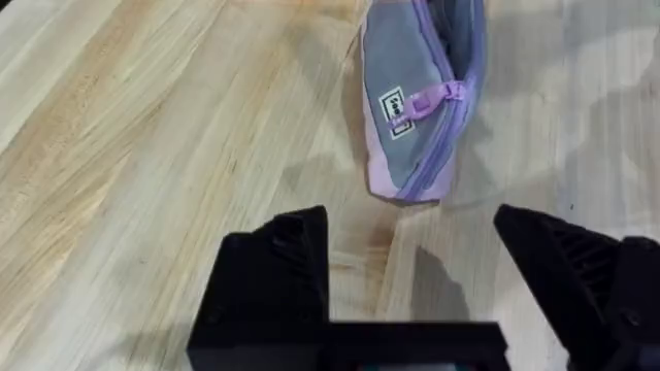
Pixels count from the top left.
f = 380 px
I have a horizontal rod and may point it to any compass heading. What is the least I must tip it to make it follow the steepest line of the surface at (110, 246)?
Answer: About 0 deg
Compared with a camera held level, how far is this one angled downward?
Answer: About 65 deg
